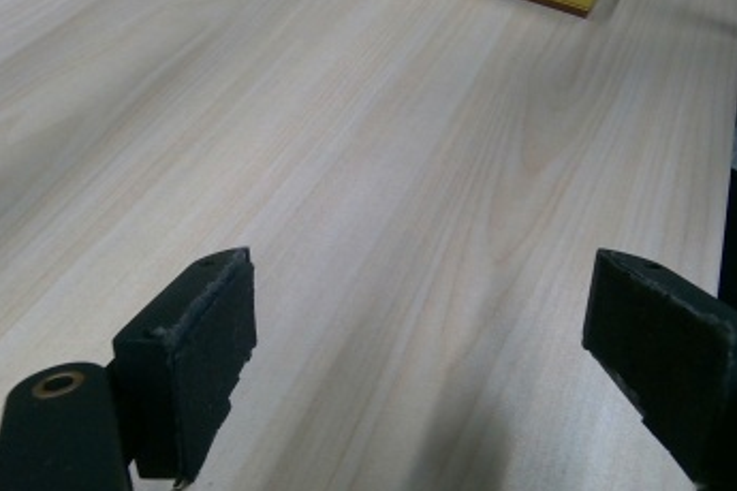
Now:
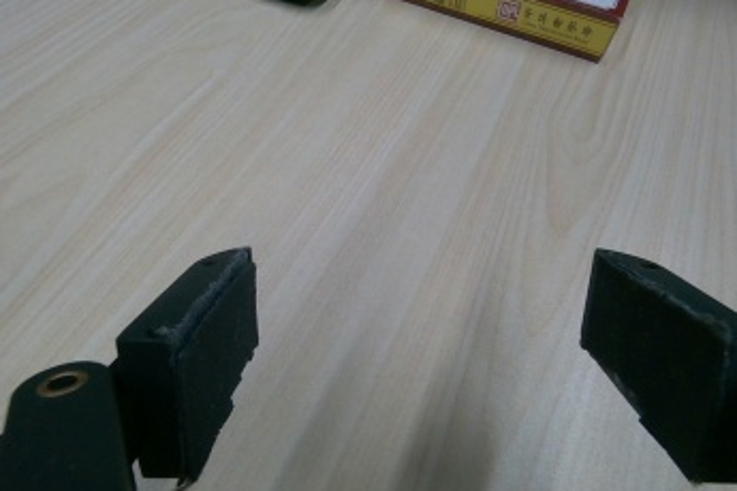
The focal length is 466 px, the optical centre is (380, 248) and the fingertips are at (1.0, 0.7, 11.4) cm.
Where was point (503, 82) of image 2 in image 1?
[489, 34]
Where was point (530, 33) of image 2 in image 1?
out of view
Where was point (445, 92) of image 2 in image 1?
[431, 44]
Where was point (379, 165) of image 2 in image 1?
[361, 109]
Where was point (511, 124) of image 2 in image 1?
[493, 74]
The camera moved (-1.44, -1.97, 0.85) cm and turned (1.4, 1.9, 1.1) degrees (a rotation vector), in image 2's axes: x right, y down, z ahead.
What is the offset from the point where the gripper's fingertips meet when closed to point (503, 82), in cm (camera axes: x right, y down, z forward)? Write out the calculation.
Same point in image 1: (489, 34)
Lens distortion: small
With the camera's turn undone = (489, 34) rotated by (-1.4, -1.9, -1.1) degrees = (468, 47)
Disparity in x = 468 - 503 = -35 px
Pixels from centre = 468 - 380 = 88 px
Depth = (focal length × move right - pixels from centre × move ahead) / disparity = (466 × (-1.44) - 88 × 0.85) / (-35) = (-671.04 - 74.8) / (-35) = -745.84 / (-35) = 21.3 cm
Right of the camera = (x - centre x) × depth / focal length = (503 - 380) × 21.3 / 466 = 5.6 cm
Down from the camera = (y - centre y) × depth / focal length = (82 - 248) × 21.3 / 466 = -7.6 cm
From the fingertips = (right, down, depth) - fingertips = (5.6, -7.6, 21.3) - (1.0, 0.7, 11.4) = (4.6, -8.3, 9.9) cm
Would closing now pinch that exact spot? no
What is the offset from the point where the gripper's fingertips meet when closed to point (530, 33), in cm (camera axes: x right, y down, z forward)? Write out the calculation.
Same point in image 1: out of view, so can't triangulate
Estimated depth ≈ 22.7 cm
Right of the camera ≈ 7.4 cm
Down from the camera ≈ -10.6 cm
From the fingertips = (right, down, depth) - fingertips = (7.4, -10.6, 22.7) - (1.0, 0.7, 11.4) = (6.4, -11.3, 11.3) cm
Would closing now pinch that exact spot? no
